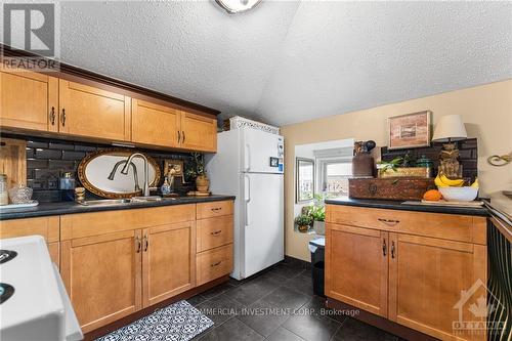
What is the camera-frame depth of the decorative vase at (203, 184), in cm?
262.7
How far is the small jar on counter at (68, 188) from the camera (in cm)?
186.9
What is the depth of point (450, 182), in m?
1.66
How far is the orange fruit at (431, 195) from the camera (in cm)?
163.5
